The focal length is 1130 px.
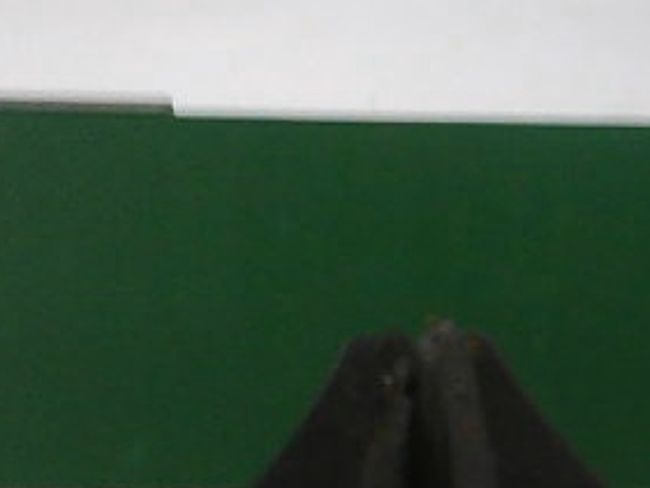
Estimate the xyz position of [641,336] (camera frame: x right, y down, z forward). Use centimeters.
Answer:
(9.8, 2.9, 34.9)

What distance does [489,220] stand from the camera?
38.1cm

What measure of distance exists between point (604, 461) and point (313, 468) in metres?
0.246

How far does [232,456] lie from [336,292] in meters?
0.065

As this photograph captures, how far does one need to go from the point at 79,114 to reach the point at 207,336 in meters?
0.111

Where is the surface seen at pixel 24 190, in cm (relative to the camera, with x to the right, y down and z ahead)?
(-10.1, -1.8, 39.1)

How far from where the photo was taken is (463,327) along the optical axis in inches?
13.90

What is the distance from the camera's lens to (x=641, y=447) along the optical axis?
324 millimetres

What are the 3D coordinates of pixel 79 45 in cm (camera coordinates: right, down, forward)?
(-11.7, -9.5, 54.9)

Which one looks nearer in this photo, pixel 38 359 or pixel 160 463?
pixel 160 463

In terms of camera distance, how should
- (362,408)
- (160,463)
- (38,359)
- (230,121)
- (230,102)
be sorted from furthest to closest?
(230,102) > (230,121) > (38,359) > (160,463) > (362,408)

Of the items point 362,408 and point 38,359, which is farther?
point 38,359

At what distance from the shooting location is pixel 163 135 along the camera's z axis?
1.341 feet

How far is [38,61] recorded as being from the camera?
1.775 ft

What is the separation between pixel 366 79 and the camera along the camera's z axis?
1.751ft

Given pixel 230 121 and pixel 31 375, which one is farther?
pixel 230 121

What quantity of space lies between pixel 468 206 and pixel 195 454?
0.414 ft

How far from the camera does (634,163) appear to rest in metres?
0.398

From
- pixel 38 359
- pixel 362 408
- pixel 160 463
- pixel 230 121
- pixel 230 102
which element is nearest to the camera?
pixel 362 408

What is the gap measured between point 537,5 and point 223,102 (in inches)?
6.80

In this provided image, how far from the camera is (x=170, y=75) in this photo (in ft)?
1.757

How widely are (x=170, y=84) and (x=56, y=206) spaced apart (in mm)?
158

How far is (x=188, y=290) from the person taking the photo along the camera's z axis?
1.192ft
